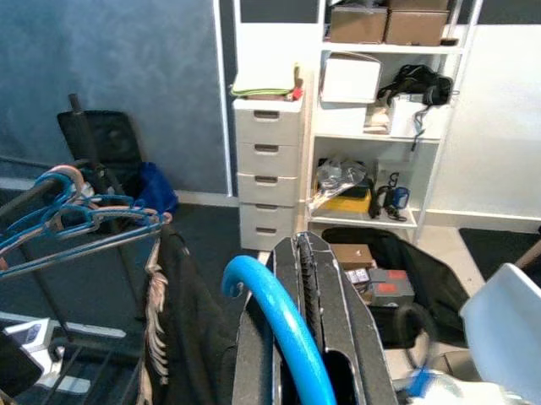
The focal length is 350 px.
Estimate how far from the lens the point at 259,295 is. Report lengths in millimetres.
Approx. 67 mm

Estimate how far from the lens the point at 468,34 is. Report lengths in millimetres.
Approx. 1206 mm

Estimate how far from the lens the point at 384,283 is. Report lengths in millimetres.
Approx. 1327 mm

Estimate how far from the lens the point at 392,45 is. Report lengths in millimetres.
Approx. 1149 mm

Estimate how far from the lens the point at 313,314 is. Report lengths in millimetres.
Approx. 75 mm

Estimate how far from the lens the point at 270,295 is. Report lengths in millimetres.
Approx. 66 mm

